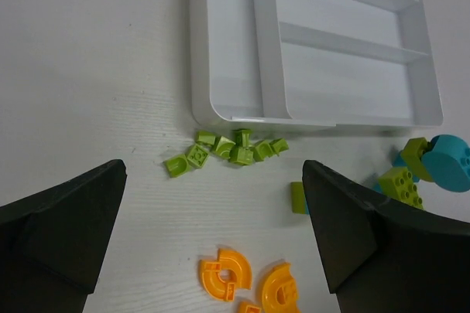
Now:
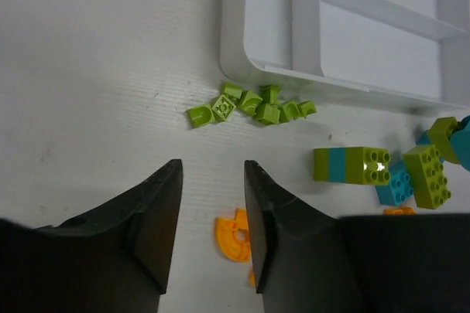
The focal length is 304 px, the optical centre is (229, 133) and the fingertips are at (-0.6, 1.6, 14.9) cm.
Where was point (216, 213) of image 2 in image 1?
[199, 256]
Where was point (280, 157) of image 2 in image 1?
[259, 194]
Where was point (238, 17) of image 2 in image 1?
[204, 72]
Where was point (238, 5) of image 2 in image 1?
[203, 60]
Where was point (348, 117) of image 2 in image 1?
[322, 148]
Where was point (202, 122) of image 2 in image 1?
[178, 172]
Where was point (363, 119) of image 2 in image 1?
[337, 147]
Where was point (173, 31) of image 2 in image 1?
[145, 88]
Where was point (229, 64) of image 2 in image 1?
[200, 114]
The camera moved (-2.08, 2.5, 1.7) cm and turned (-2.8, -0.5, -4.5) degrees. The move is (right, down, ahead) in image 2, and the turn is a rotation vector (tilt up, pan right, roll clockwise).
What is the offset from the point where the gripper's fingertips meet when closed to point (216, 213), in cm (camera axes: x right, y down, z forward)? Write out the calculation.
In image 1: (199, 256)
Lens distortion: small
Without the rotation = (199, 256) rotated by (2.8, 0.5, 4.5) degrees = (193, 236)
Shift in x = 193 − 216 = -23 px
Pixels from centre = 193 − 229 = -36 px
Depth = (focal length × move right − pixels from centre × move ahead) / shift = (304 × (-2.08) − (-36) × 1.7) / (-23) = (-632.32 − (-61.2)) / (-23) = -571.12 / (-23) = 24.8 cm
Right of the camera = (x − centre x) × depth / focal length = (216 − 229) × 24.8 / 304 = -1.1 cm
Down from the camera = (y − centre y) × depth / focal length = (213 − 133) × 24.8 / 304 = 6.5 cm
Offset = (right, down, depth) − fingertips = (-1.1, 6.5, 24.8) − (-0.6, 1.6, 14.9) = (-0.5, 4.9, 9.9) cm
Would closing now pinch that exact spot? no
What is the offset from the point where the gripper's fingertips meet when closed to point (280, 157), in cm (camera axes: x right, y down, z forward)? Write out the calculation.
In image 1: (259, 194)
Lens distortion: small
Without the rotation = (259, 194) rotated by (2.8, 0.5, 4.5) degrees = (257, 181)
Shift in y = 181 − 157 = 24 px
Pixels from centre = 181 − 133 = 48 px
Depth = (focal length × move down − pixels from centre × move ahead) / shift = (304 × 2.5 − 48 × 1.7) / 24 = (760 − 81.6) / 24 = 678.4 / 24 = 28.3 cm
Right of the camera = (x − centre x) × depth / focal length = (280 − 229) × 28.3 / 304 = 4.7 cm
Down from the camera = (y − centre y) × depth / focal length = (157 − 133) × 28.3 / 304 = 2.2 cm
Offset = (right, down, depth) − fingertips = (4.7, 2.2, 28.3) − (-0.6, 1.6, 14.9) = (5.3, 0.6, 13.4) cm
Would closing now pinch that exact spot? no
